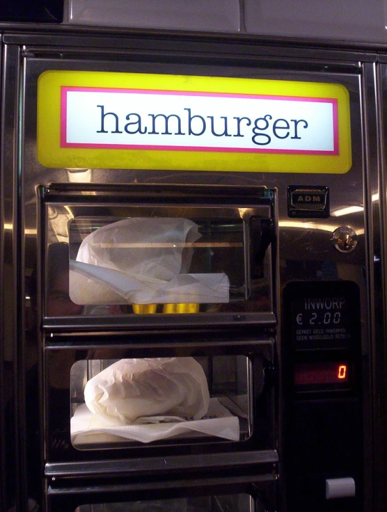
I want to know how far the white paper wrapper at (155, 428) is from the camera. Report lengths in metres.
0.584
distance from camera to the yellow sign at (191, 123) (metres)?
0.592
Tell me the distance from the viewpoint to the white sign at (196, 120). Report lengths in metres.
0.592
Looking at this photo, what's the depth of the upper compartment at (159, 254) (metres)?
0.604
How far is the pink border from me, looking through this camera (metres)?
0.592
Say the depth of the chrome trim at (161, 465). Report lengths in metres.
0.570
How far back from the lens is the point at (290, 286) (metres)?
0.598
